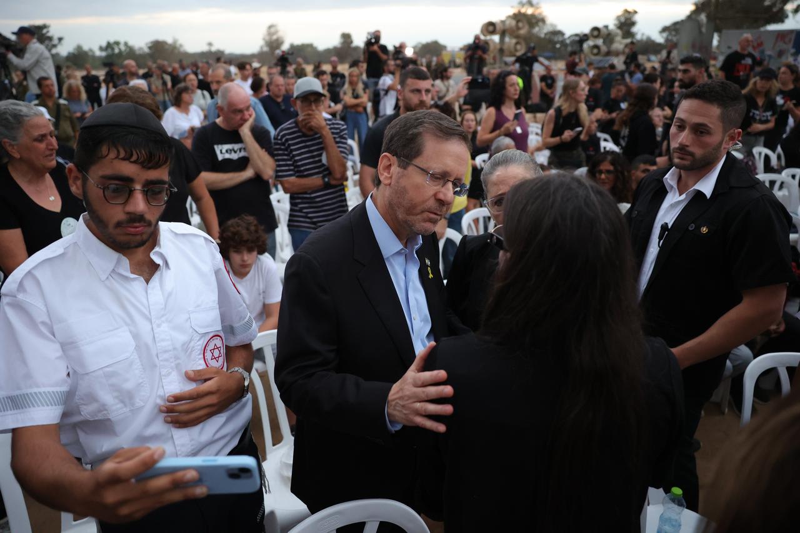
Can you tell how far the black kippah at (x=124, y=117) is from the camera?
I'd estimate 44.3 in.
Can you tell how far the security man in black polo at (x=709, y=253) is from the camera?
I'd estimate 62.5 in.
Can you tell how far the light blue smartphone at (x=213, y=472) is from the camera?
I'd estimate 34.8 in.
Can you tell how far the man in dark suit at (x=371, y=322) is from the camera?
I'd estimate 48.2 in.
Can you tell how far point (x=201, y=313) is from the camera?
I'd estimate 47.2 in.
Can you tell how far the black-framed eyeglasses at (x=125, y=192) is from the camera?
I'd estimate 44.3 in.
